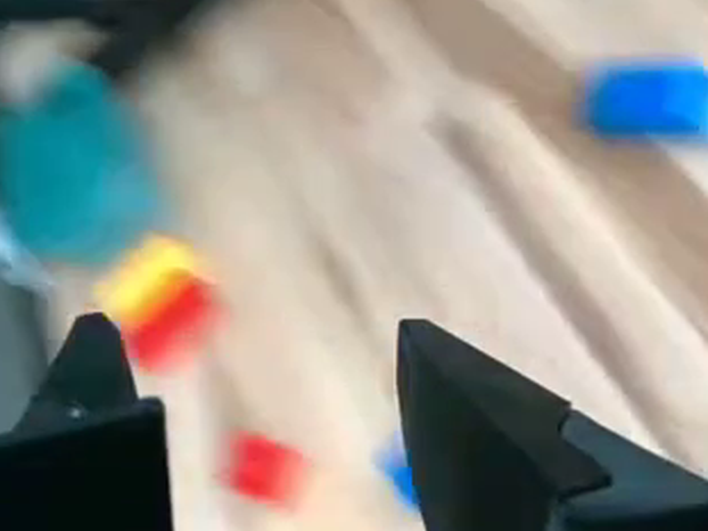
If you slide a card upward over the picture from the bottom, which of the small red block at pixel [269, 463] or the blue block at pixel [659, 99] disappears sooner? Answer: the small red block
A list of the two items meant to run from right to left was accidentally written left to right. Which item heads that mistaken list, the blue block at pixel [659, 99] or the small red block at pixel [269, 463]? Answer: the small red block
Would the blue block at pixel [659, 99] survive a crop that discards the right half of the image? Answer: no
